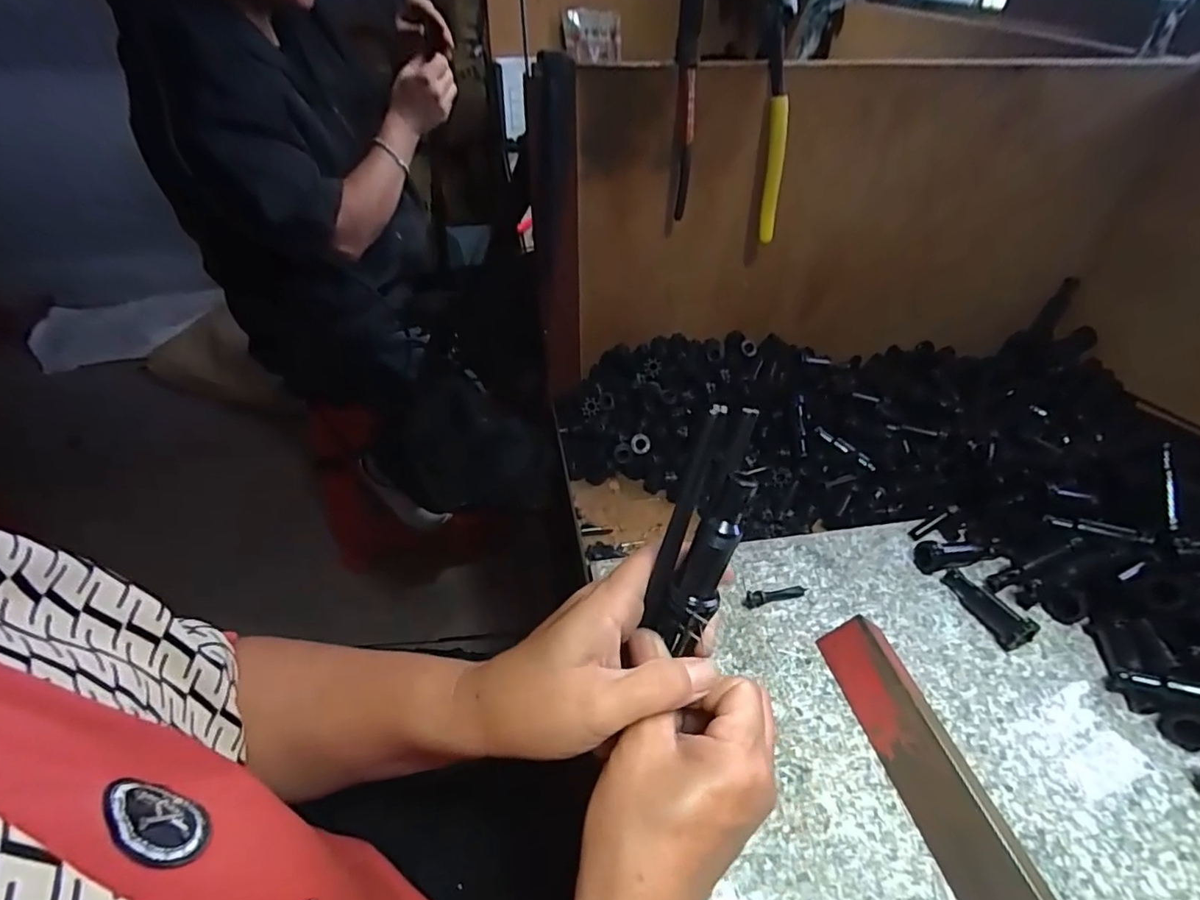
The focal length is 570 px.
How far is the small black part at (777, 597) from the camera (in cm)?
42.2
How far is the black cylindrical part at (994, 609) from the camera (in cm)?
41.1
